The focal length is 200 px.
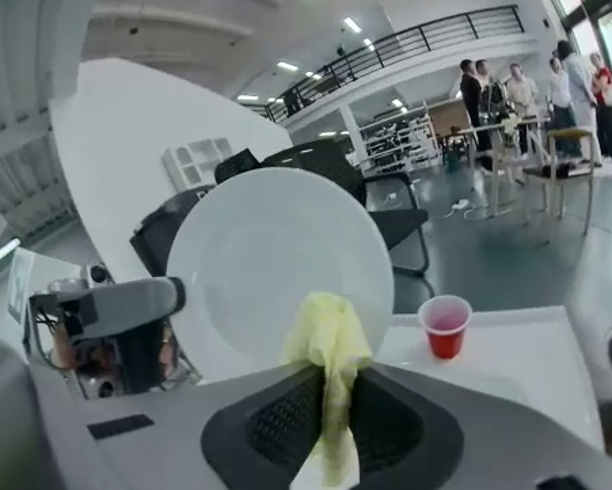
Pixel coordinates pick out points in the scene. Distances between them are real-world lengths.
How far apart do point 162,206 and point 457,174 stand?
3.903 m

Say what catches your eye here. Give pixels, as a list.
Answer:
- yellow cloth (329, 331)

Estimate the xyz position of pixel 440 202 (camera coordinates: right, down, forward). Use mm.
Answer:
(1518, -510, 2021)

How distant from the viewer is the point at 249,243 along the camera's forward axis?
0.137 m

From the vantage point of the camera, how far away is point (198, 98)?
265.6 centimetres

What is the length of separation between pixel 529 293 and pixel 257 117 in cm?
440.7

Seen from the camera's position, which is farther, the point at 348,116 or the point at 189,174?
the point at 348,116

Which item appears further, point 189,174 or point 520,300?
point 189,174

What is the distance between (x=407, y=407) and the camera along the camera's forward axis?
0.052 meters

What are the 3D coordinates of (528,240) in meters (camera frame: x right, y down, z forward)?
(1.430, -0.055, 0.870)

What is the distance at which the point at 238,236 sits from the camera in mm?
138

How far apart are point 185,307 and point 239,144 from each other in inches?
139.09

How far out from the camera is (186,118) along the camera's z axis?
247.6cm

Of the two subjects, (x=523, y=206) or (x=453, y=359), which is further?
(x=523, y=206)

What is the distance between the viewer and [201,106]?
8.772ft

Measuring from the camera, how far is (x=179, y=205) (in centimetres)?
130.7

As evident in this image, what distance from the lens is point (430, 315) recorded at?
0.843 feet

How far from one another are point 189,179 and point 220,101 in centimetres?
161.9
